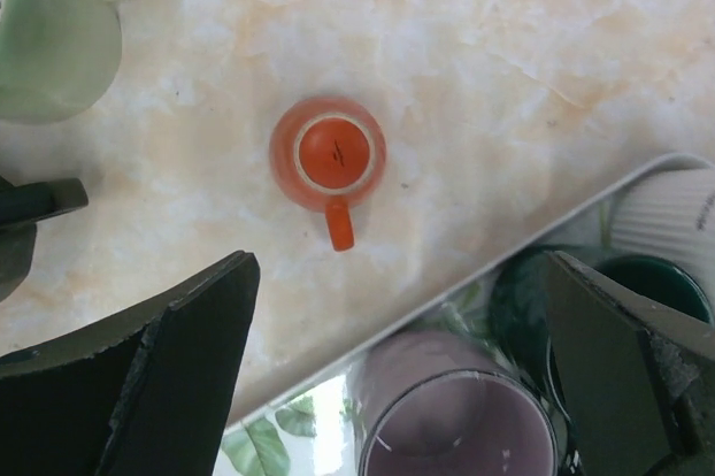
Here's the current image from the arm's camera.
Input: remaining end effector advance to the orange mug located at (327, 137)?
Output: around 90 millimetres
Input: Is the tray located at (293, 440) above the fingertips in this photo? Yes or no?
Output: no
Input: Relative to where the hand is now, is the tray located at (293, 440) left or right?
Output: left
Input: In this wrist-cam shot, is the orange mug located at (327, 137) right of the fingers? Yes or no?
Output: no
